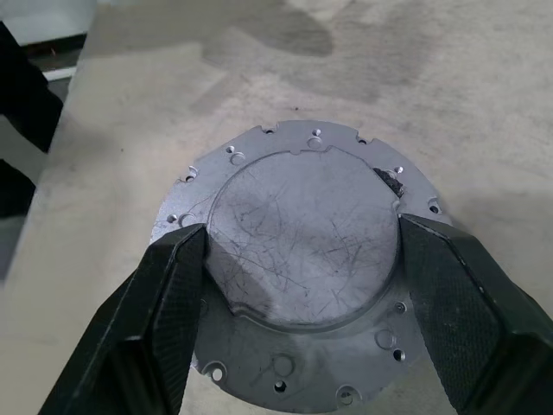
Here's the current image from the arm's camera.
### Camera-to-grey scallop-edged metal lid at x=302, y=260 range?
(A) 20.7 cm
(B) 14.0 cm
(C) 9.4 cm
C

### So which is further, the surface at x=208, y=209 or the surface at x=128, y=130?
(A) the surface at x=128, y=130
(B) the surface at x=208, y=209
A

### Would the surface at x=149, y=182 be more than 9 cm from the camera in this shot?
(A) Yes
(B) No
A

### Taking depth into account, what's the distance between the surface at x=400, y=322 and the surface at x=149, y=182?
(A) 13.8 cm
(B) 22.7 cm
(C) 8.4 cm
A

### Judge whether the surface at x=297, y=332 lies more than 20 cm away from the camera.
(A) No
(B) Yes
A

